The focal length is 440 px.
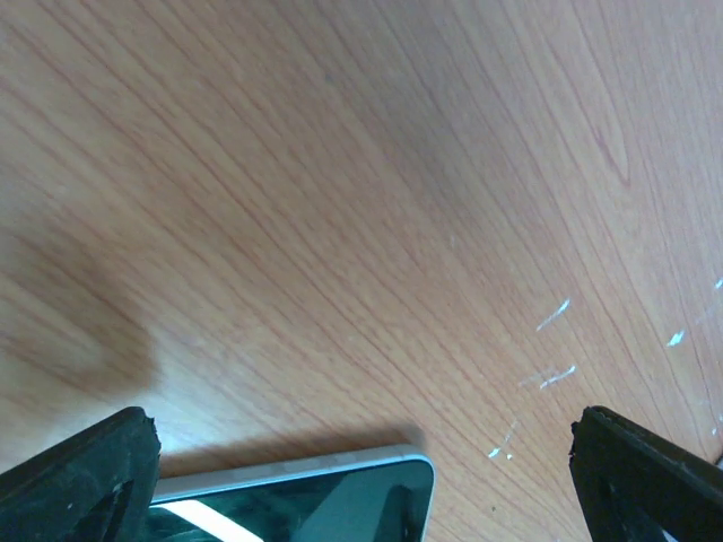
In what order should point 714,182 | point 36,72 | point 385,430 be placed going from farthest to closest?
1. point 714,182
2. point 385,430
3. point 36,72

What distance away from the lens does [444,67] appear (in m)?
0.122

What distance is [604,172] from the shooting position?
0.163m

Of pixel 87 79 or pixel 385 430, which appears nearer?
pixel 87 79

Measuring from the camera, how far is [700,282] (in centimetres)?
21.6

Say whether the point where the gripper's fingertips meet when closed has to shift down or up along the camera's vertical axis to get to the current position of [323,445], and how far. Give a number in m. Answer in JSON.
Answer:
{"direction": "down", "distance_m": 0.018}

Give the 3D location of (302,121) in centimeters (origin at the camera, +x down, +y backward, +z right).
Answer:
(-3.7, -10.8, -1.4)

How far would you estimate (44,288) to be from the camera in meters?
0.092

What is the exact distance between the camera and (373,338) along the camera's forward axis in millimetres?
134

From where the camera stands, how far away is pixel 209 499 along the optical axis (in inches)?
4.53

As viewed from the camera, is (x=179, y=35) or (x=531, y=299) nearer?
(x=179, y=35)

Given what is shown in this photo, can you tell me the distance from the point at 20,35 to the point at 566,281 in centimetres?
17.4

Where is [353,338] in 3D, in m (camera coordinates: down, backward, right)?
(0.019, -0.131, -0.001)

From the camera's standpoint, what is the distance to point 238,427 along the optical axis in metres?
0.121

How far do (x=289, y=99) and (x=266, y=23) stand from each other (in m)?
0.017

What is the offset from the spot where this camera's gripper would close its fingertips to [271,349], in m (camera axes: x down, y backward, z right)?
(-0.014, -0.024, -0.025)

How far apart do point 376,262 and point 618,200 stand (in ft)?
0.355

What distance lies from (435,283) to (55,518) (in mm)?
107

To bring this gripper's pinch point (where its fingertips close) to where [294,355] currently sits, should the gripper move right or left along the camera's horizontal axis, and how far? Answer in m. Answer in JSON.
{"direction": "left", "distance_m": 0.019}

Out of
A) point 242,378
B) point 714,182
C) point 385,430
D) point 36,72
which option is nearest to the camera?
point 36,72

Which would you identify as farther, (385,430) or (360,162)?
(385,430)

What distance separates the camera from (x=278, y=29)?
10.0 cm

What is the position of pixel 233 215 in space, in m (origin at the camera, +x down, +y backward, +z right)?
(-0.014, -0.106, -0.030)

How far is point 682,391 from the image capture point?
236mm

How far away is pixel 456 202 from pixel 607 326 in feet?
0.339

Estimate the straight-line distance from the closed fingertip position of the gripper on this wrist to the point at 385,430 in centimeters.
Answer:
5.4

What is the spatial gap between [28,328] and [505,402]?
0.504ft
